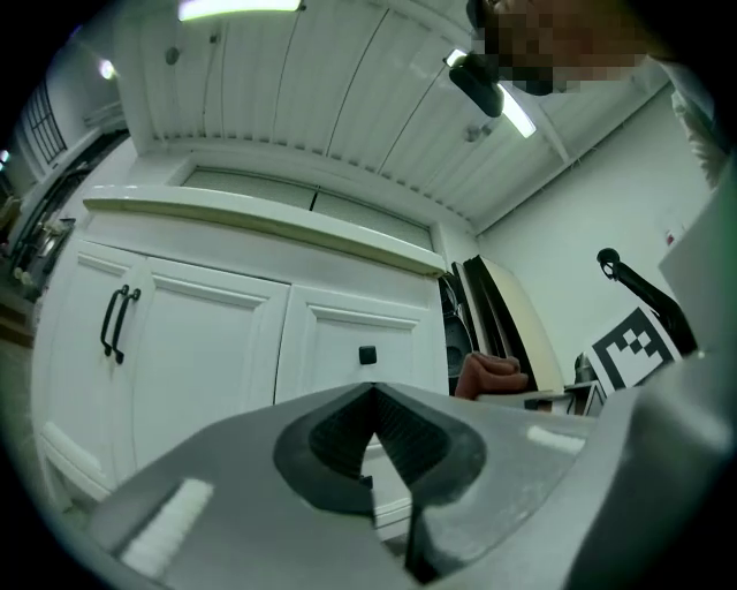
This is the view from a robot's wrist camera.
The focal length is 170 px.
**Question:** camera to the cloth at (491, 375) distance pls
(in m)
**Answer:** About 0.15 m.

**Question:** camera to point (475, 333) distance pls
(in m)
**Answer:** About 1.55 m.

**Question:** camera to point (438, 233) distance pls
(in m)
**Answer:** About 2.34 m.

**Question:** camera to point (395, 271) distance pls
(in m)
**Answer:** About 0.39 m.

**Question:** camera to point (465, 254) distance pls
(in m)
**Answer:** About 2.32 m.

**Question:** camera to point (484, 364) distance pls
(in m)
**Answer:** About 0.16 m.

**Question:** How far away from the viewer does point (348, 169) sit (m)?
**Answer:** About 2.00 m.

**Question:** What's the camera depth reading for point (332, 197) (m)?
**Answer:** About 2.09 m.

